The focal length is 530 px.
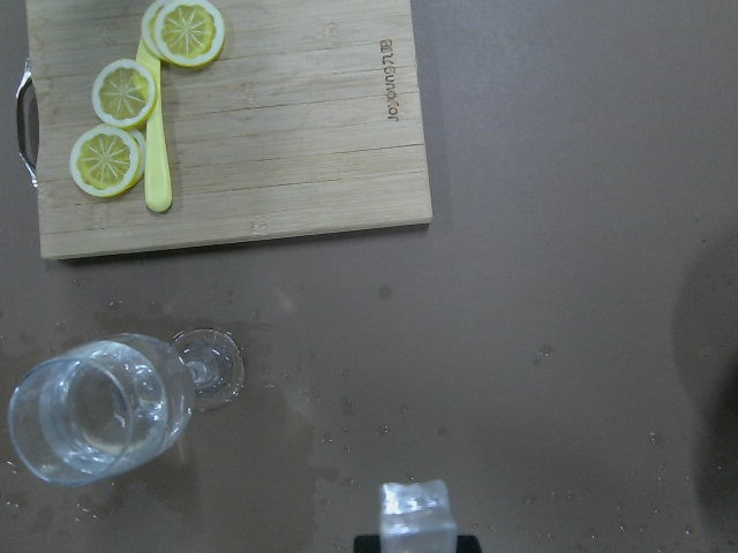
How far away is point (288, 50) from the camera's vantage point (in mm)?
450

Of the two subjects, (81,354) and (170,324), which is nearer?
(81,354)

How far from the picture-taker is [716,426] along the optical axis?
1.428 ft

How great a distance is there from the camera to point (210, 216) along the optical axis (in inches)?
17.48

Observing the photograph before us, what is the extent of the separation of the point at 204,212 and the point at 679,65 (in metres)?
0.422

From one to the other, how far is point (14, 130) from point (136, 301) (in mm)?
190

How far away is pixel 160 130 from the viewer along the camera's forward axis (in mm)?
442

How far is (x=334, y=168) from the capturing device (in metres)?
0.443

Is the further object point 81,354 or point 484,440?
point 484,440

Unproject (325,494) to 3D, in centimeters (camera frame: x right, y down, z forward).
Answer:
(-3.7, 18.3, 44.3)

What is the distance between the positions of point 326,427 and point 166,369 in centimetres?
18.3

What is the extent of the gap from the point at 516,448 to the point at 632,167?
256mm

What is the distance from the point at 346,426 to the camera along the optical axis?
44.6cm

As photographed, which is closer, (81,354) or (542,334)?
(81,354)

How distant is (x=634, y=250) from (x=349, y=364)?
257mm

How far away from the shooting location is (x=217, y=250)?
0.458 meters

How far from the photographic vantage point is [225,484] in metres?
0.447

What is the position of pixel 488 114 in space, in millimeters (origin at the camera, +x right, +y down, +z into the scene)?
(101, -137, 457)

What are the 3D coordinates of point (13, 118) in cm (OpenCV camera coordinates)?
(-31.7, -13.9, 47.1)

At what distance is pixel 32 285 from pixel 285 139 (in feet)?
0.832

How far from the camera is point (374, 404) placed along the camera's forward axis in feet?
1.465
